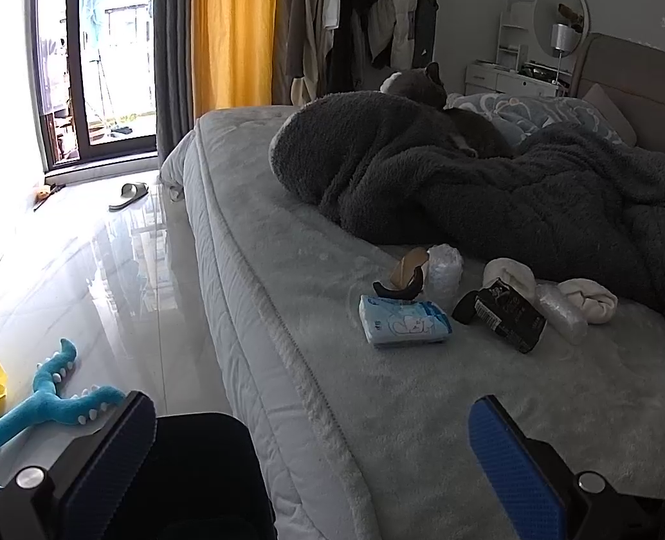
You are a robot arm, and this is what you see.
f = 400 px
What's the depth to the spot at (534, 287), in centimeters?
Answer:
About 38.3 cm from the camera.
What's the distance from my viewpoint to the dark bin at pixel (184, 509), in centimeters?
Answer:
About 50.9 cm from the camera.
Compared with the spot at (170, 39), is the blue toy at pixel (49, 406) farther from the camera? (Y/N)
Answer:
N
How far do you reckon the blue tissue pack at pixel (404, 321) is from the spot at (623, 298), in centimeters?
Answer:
approx 36.8 cm
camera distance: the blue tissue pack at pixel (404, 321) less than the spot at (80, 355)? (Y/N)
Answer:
Y
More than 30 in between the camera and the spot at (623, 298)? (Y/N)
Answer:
N
